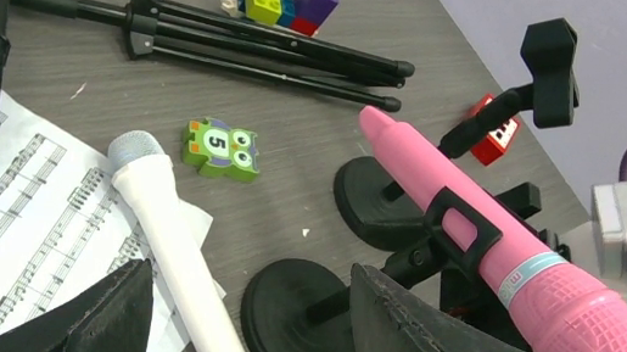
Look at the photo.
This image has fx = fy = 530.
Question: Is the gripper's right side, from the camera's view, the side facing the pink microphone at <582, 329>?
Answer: yes

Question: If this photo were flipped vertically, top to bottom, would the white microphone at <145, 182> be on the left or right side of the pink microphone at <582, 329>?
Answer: left

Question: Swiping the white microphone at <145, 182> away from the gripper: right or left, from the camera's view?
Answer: left

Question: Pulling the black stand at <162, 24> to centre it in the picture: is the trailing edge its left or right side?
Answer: left

